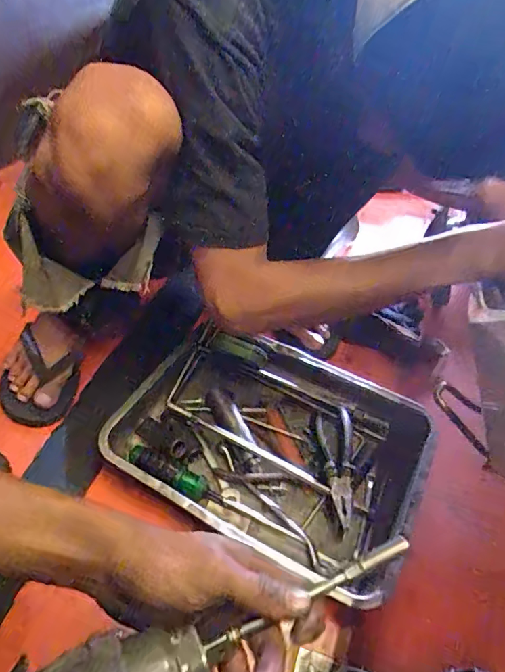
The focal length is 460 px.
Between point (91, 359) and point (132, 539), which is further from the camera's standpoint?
point (91, 359)

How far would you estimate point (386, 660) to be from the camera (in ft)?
1.909

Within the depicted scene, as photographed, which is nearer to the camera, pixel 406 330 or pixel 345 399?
pixel 345 399

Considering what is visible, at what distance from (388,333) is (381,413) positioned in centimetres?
20.1

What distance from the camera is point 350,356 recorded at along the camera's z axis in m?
0.816

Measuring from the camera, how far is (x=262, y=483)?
0.602 meters

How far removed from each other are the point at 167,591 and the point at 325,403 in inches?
17.68

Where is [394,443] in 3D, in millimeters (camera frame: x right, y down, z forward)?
(202, 153, 657)

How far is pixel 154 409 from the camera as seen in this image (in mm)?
651

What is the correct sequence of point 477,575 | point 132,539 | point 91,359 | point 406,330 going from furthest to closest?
1. point 406,330
2. point 91,359
3. point 477,575
4. point 132,539

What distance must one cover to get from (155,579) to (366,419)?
0.464 metres

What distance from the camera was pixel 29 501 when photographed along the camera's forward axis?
0.305 meters

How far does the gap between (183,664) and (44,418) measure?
48.7cm

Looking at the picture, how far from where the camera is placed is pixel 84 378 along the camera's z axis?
0.689 meters

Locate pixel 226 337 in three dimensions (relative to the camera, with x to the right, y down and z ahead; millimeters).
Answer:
(-41, 2, 725)

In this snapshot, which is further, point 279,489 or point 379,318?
point 379,318

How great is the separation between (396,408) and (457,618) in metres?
0.273

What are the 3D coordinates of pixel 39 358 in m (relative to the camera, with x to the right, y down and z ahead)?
(-0.313, 0.033, 0.680)

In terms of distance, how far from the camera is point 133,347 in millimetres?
759

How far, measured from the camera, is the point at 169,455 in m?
0.604

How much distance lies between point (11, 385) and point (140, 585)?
479 millimetres

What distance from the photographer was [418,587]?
2.019ft

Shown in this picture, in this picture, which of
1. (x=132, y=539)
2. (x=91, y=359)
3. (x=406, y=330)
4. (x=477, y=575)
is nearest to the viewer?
(x=132, y=539)
